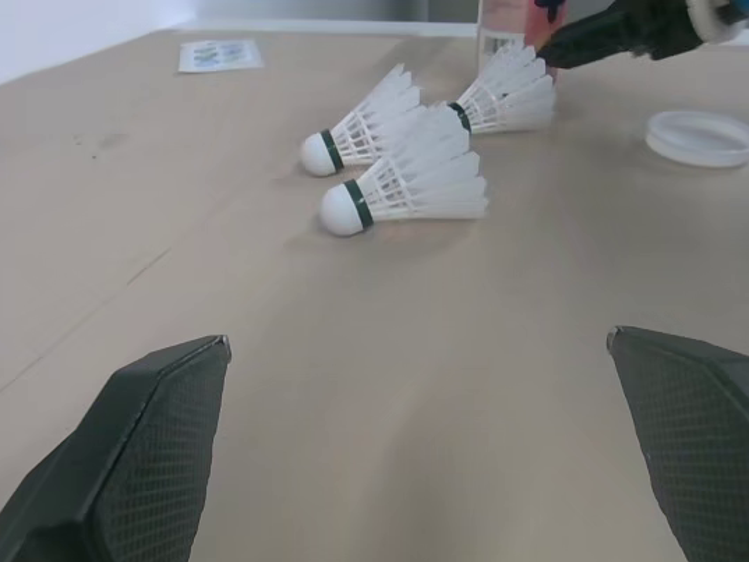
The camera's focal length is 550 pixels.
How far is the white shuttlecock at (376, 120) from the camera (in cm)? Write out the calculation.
Physical span ≈ 8.2 cm
Endpoints: (312, 173), (418, 87)
Span in the image = √((418 - 312)² + (173 - 87)²) = 136 px
Depth = focal length × physical span / span in the image = 550 × 8.2 / 136 = 33.2 cm
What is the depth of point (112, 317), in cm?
24.2
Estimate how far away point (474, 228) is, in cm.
29.3
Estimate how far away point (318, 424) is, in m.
0.189
